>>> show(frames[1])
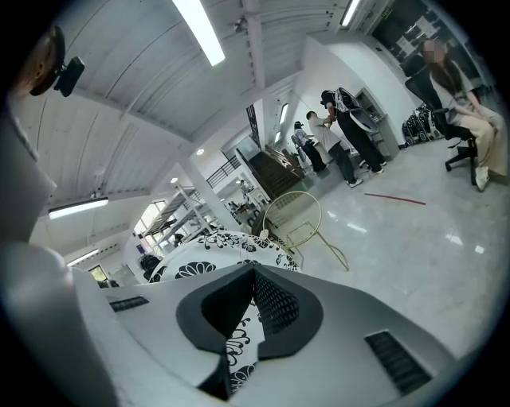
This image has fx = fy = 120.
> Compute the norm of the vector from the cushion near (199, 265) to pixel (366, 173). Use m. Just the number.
2.64
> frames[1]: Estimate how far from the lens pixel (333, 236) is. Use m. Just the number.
1.18
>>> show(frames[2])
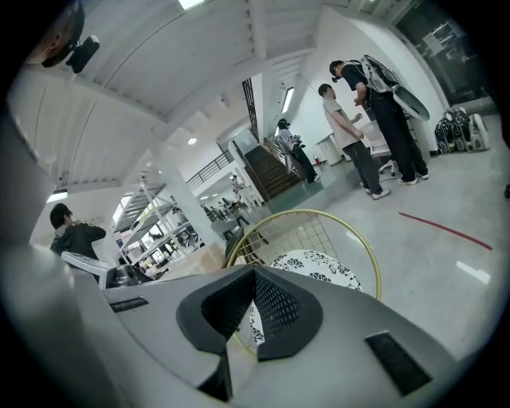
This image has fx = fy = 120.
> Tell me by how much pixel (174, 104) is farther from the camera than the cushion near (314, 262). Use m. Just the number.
1.05
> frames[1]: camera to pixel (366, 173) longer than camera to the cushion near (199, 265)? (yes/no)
yes
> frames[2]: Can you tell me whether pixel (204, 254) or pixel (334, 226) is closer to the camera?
pixel (204, 254)
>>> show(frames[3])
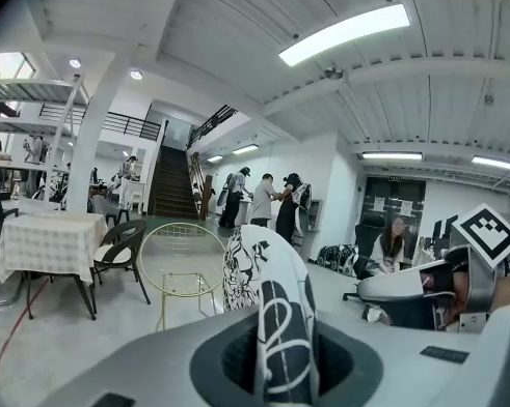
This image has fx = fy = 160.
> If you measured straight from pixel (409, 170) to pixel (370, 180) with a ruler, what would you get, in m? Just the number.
1.29
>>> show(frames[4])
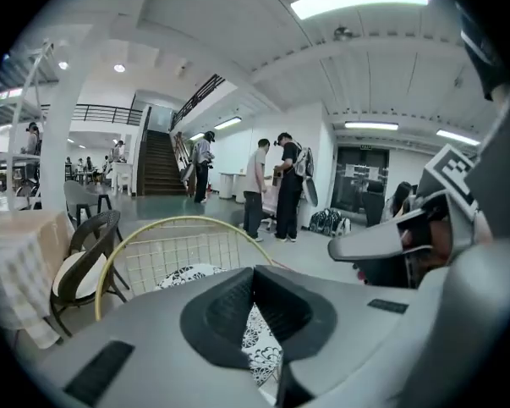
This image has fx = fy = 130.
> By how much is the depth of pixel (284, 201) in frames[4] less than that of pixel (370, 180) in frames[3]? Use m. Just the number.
2.50
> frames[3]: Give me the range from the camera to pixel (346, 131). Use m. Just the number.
2.81
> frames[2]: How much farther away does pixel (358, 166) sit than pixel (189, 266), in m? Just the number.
0.42
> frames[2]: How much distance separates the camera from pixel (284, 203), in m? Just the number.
2.46
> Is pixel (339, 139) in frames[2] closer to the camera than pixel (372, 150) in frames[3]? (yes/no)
yes
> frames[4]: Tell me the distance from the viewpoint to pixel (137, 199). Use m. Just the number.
2.12
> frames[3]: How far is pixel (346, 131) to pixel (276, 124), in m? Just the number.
1.44
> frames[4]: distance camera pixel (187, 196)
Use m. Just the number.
3.15
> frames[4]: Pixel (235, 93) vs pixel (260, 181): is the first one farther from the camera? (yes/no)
yes
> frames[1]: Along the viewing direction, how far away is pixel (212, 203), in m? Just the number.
2.52
